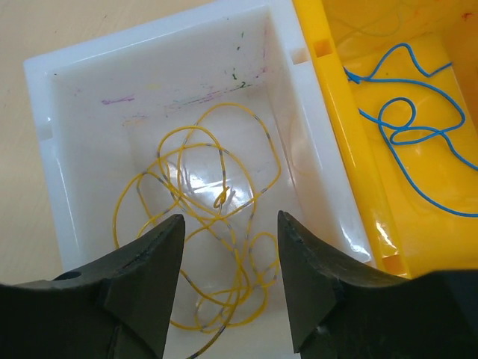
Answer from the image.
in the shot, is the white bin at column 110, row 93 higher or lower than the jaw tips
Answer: higher
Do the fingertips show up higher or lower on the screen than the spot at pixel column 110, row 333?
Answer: higher
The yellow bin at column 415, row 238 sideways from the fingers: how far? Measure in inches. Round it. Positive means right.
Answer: 4
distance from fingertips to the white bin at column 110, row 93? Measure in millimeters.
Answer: 89
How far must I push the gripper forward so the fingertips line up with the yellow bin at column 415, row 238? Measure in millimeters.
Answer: 6
